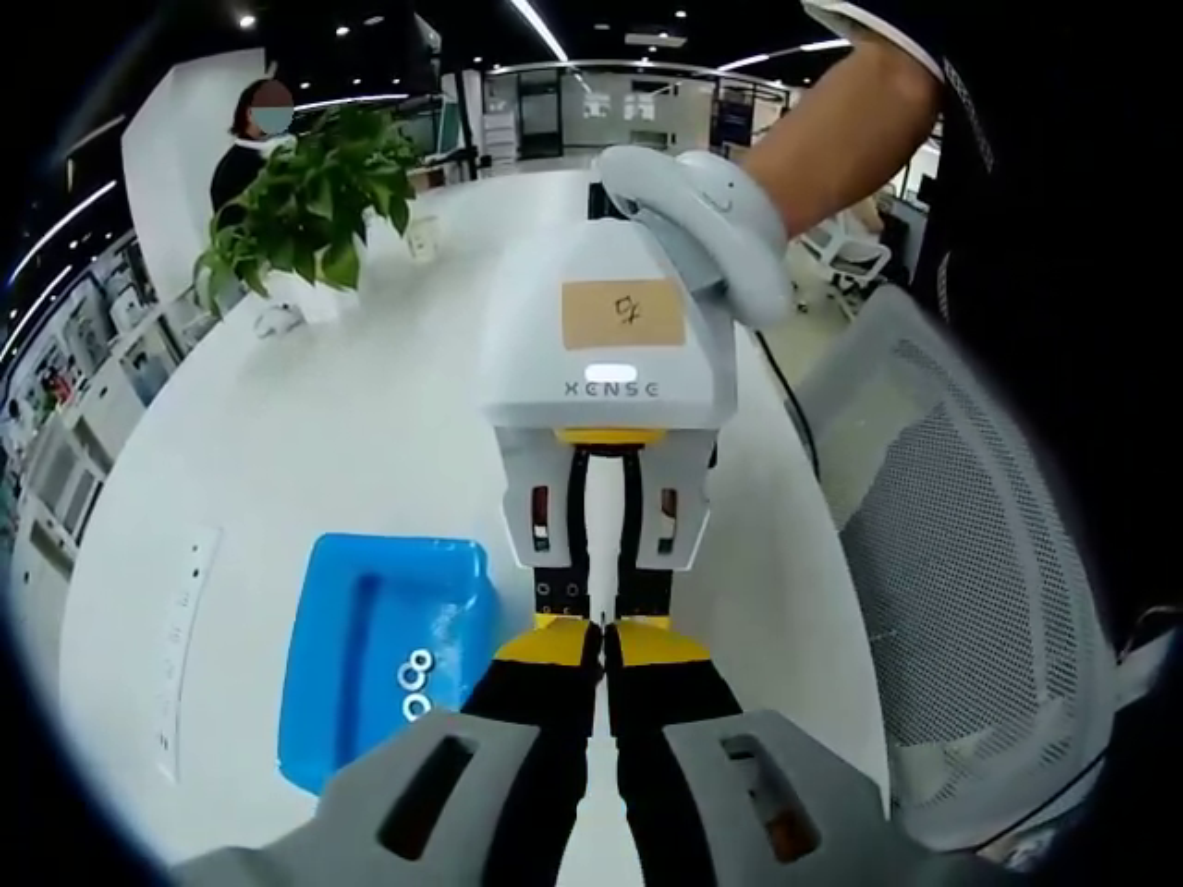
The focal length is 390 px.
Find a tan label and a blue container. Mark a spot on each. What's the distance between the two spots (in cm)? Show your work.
Tan label: pixel (605, 313), depth ≈ 7.8 cm
Blue container: pixel (383, 599), depth ≈ 22.6 cm
Offset in the image plane ≈ 20.2 cm
Depth offset = 22.6 - 7.8 = 14.8 cm
Distance = sqrt(offset in the image plane^2 + depth offset^2) = sqrt(20.2^2 + 14.8^2) = 25.0 cm
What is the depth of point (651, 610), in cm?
14.8
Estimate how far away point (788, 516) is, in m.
0.27
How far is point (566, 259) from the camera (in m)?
0.08
